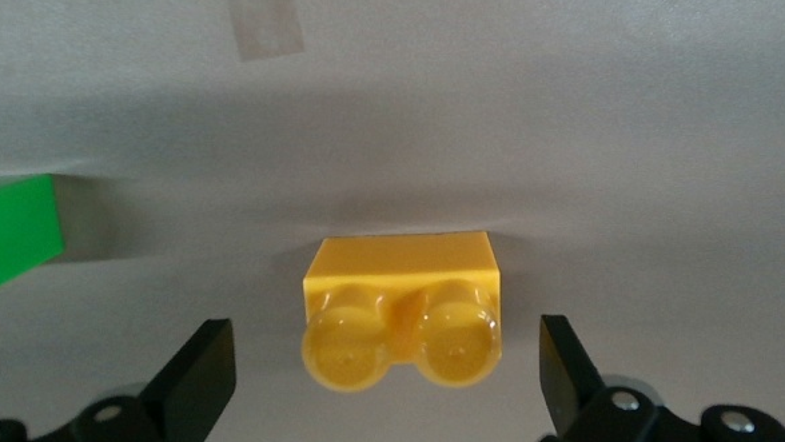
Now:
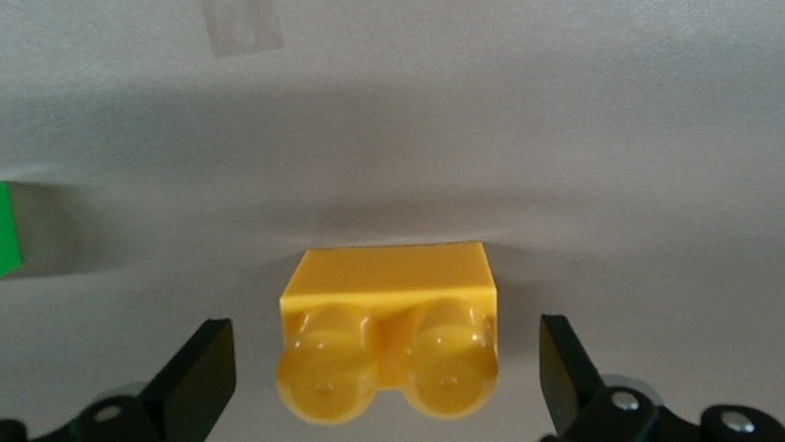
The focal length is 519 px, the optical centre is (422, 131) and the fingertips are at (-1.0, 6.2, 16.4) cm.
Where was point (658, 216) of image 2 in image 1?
[650, 208]
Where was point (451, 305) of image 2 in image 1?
[458, 285]
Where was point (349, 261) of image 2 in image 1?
[364, 247]
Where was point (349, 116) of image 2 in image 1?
[364, 115]
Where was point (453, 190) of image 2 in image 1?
[459, 183]
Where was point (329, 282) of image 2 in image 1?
[346, 266]
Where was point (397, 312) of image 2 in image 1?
[409, 292]
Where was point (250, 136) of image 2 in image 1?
[273, 133]
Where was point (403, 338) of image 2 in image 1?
[415, 315]
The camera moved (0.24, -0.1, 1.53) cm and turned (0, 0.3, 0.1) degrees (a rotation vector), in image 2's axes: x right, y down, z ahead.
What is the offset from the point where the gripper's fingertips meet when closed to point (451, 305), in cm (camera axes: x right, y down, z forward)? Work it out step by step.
In image 1: (458, 285)
Lens distortion: small
Without the rotation = (458, 285) rotated by (0, -0.3, -0.1) degrees = (456, 285)
Disparity in y = 285 - 305 = -20 px
Pixels from centre = 285 - 131 = 154 px
Depth = (focal length * move down - pixels from centre * move ahead) / disparity = (519 * (-0.1) - 154 * 1.53) / (-20) = (-51.9 - 235.62) / (-20) = -287.52 / (-20) = 14.4 cm
Right of the camera = (x - centre x) * depth / focal length = (451 - 422) * 14.4 / 519 = 0.8 cm
Down from the camera = (y - centre y) * depth / focal length = (305 - 131) * 14.4 / 519 = 4.8 cm
Offset = (right, down, depth) - fingertips = (0.8, 4.8, 14.4) - (-1.0, 6.2, 16.4) = (1.8, -1.4, -2.0) cm
If I closed now, would that point be between the fingertips? maybe
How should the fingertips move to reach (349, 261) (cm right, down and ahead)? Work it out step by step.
In image 1: (364, 247)
Lens distortion: small
Without the rotation = (364, 247) rotated by (0, -0.3, -0.1) degrees = (361, 247)
Disparity in y = 247 - 261 = -14 px
Pixels from centre = 247 - 131 = 116 px
Depth = (focal length * move down - pixels from centre * move ahead) / disparity = (519 * (-0.1) - 116 * 1.53) / (-14) = (-51.9 - 177.48) / (-14) = -229.38 / (-14) = 16.4 cm
Right of the camera = (x - centre x) * depth / focal length = (349 - 422) * 16.4 / 519 = -2.3 cm
Down from the camera = (y - centre y) * depth / focal length = (261 - 131) * 16.4 / 519 = 4.1 cm
Offset = (right, down, depth) - fingertips = (-2.3, 4.1, 16.4) - (-1.0, 6.2, 16.4) = (-1.3, -2.1, 0.0) cm
If I closed now, would that point be between the fingertips? no
